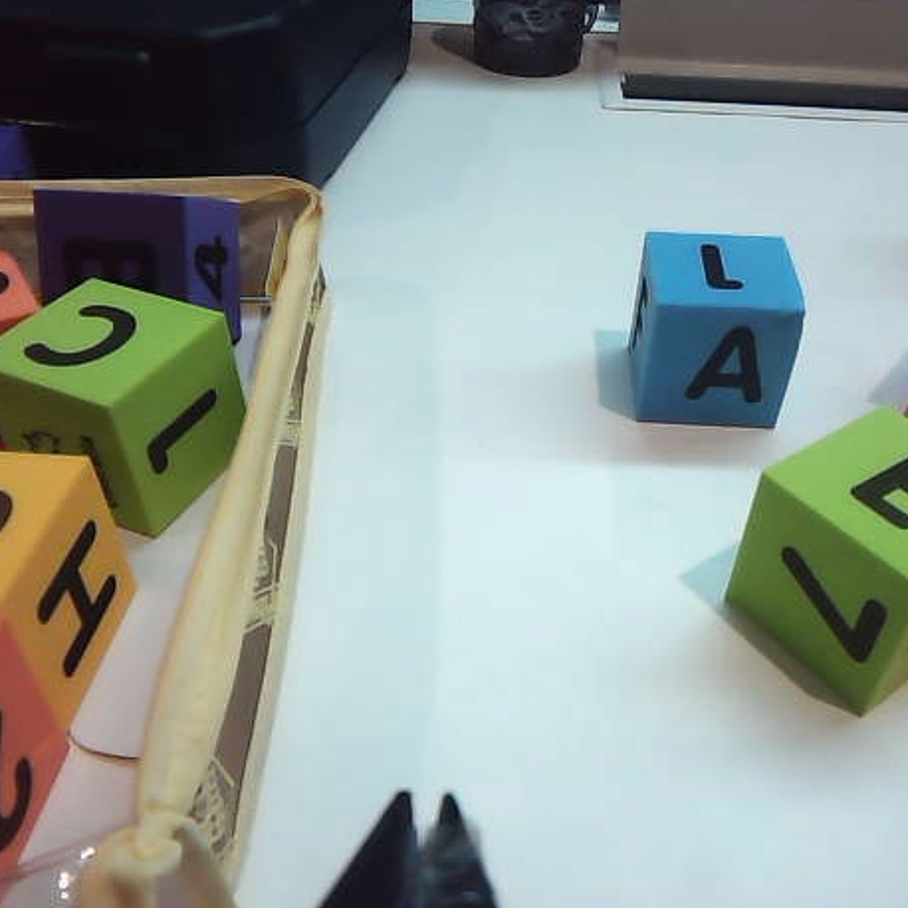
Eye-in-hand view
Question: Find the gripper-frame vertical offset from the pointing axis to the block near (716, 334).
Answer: The gripper should go 2.7 cm down.

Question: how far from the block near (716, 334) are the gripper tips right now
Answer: The block near (716, 334) is 23.4 cm away.

